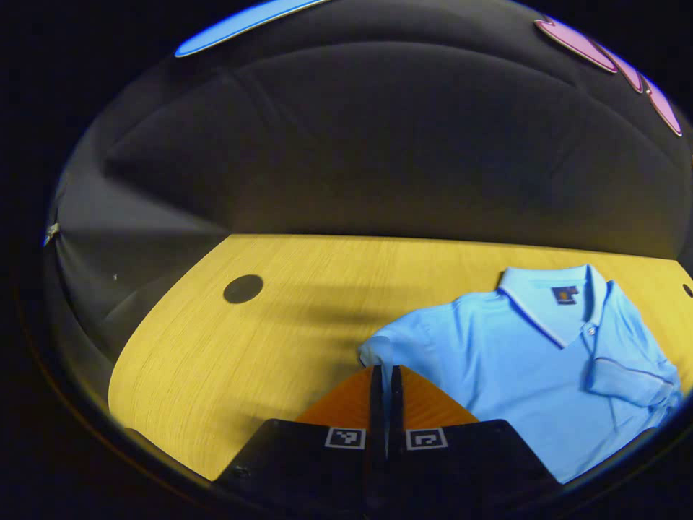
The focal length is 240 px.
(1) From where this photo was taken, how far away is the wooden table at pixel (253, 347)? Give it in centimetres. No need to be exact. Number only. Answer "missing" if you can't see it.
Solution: 19
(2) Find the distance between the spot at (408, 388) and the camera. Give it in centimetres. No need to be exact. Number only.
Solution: 10
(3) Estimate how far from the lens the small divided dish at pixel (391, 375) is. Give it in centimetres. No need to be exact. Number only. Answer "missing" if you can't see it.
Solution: missing
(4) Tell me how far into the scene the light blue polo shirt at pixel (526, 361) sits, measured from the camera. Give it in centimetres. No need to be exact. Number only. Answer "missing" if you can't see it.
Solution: 13
